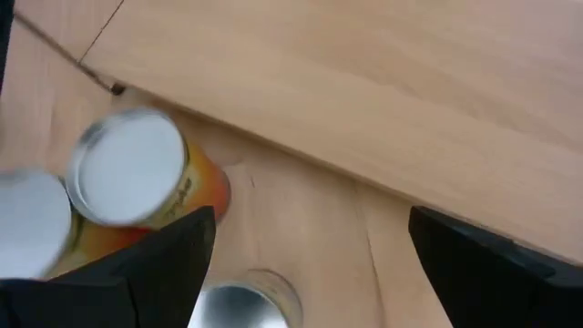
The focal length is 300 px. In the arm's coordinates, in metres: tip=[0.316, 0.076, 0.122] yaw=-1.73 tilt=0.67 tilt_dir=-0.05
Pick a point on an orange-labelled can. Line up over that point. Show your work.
Orange-labelled can: at (132, 169)
Where the gripper would land: (317, 239)
Offset right in the image: about -0.098 m
Offset up in the image: about 0.031 m
Image right, in the arm's axes = (cos(yaw), sin(yaw)) = (cos(-1.73), sin(-1.73)) = (-0.159, -0.987)
Image up, in the arm's axes = (-sin(yaw), cos(yaw)) = (0.987, -0.159)
Move = offset right * image right + offset up * image up = -0.098 * (-0.159, -0.987) + 0.031 * (0.987, -0.159) = (0.046, 0.092) m
Target = tip + move = (0.316, 0.076) + (0.046, 0.092) = (0.362, 0.168) m
Length of the move = sqrt(0.046^2 + 0.092^2) = 0.103 m
Lined up already (within 0.02 m)? 0.103 >= 0.02, so no
